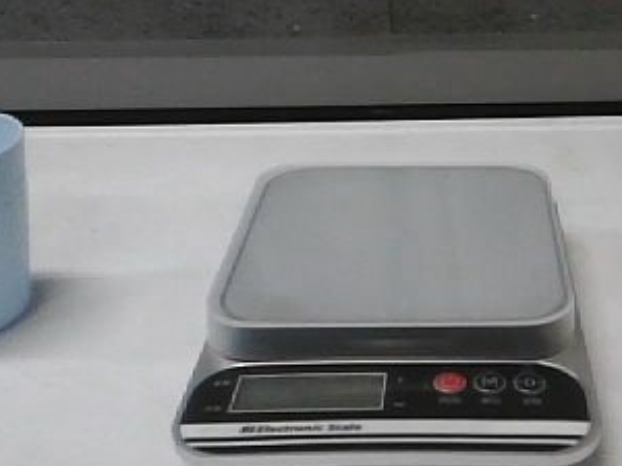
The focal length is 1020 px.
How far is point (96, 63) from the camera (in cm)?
66.0
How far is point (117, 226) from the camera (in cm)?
53.1
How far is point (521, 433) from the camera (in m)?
0.342
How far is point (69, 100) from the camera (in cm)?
67.0
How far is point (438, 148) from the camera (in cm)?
62.6
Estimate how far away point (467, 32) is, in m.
0.648
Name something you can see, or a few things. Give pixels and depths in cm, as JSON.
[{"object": "silver digital kitchen scale", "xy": [394, 338], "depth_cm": 38.9}]
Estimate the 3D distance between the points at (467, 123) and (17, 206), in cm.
30.5
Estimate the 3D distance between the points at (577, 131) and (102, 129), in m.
0.301
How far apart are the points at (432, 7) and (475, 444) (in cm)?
35.7
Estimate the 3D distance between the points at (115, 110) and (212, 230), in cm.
19.2
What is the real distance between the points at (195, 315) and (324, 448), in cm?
14.0
